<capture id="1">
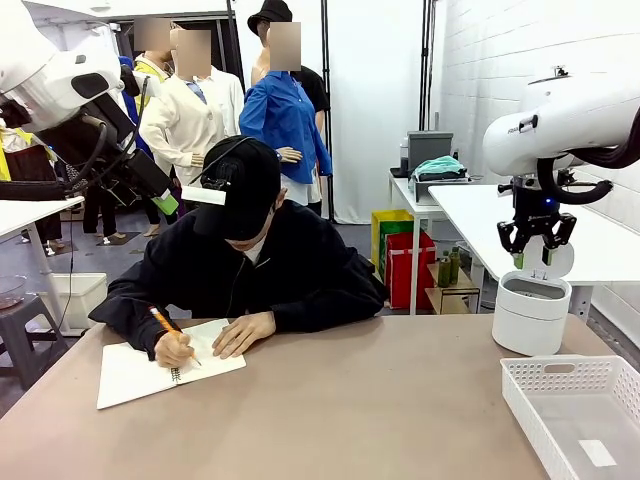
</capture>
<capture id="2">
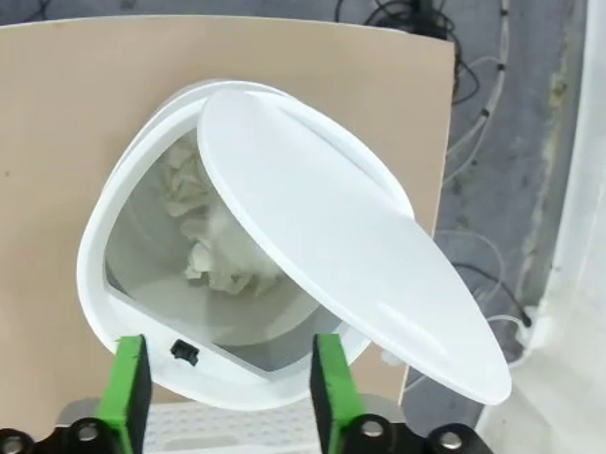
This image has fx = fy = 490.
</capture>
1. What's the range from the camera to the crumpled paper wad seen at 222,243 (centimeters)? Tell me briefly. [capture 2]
It's roughly 29.9 cm from the lens.
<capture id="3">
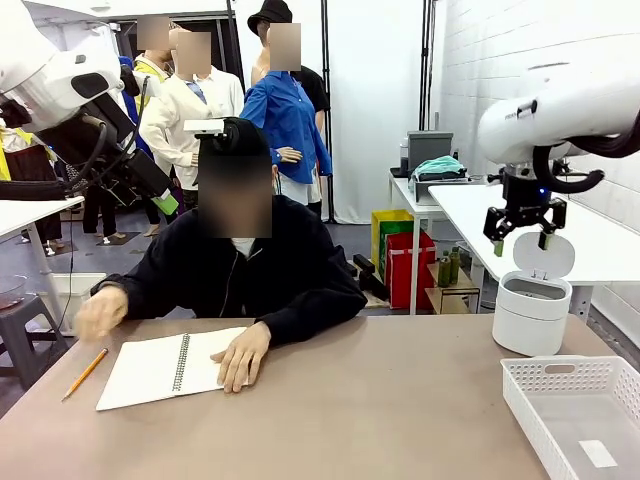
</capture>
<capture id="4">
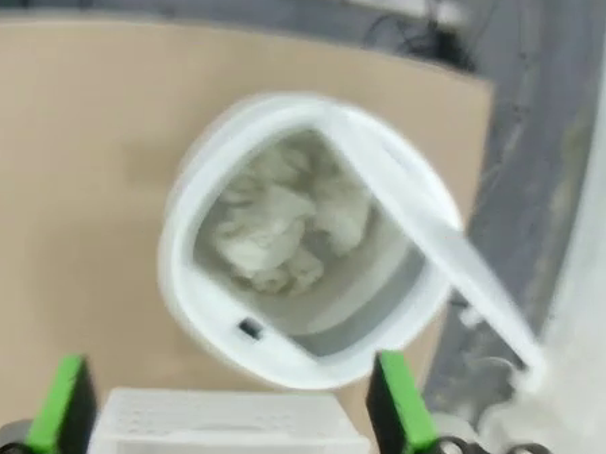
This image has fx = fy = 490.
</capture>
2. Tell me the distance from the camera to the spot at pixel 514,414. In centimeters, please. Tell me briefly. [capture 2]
It's roughly 156.8 cm from the lens.
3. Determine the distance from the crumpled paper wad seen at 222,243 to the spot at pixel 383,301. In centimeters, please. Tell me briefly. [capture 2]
Best guess: 20.9 cm.
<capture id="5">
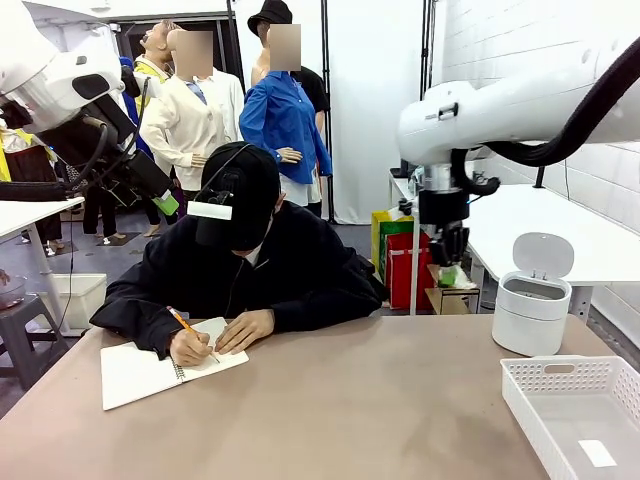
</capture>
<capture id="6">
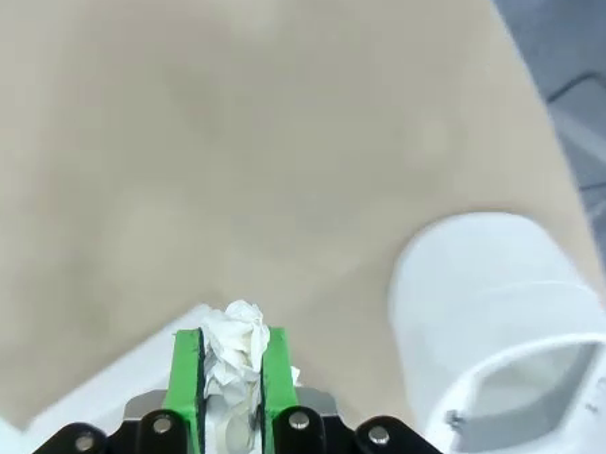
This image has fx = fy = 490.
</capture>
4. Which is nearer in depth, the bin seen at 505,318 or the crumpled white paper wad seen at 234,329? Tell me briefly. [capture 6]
It's the crumpled white paper wad.
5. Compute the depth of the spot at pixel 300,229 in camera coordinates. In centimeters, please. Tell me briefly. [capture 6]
Estimated at 34.2 cm.
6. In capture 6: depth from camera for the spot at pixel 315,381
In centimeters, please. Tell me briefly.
Approximately 42.2 cm.
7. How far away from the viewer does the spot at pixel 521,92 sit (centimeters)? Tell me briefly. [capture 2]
The spot at pixel 521,92 sits about 132.9 cm away.
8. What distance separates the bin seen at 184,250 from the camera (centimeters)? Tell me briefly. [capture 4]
Around 21.1 cm.
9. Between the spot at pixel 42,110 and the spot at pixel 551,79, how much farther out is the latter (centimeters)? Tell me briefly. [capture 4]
The spot at pixel 551,79 is 102.9 cm farther back.
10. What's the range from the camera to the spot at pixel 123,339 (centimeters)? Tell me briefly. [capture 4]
It's roughly 36.1 cm from the lens.
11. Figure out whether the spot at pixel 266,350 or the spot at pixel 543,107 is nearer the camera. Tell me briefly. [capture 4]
The spot at pixel 266,350, I think.
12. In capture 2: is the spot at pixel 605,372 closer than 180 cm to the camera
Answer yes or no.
yes
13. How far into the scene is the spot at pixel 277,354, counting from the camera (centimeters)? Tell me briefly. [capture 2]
About 24.5 cm.
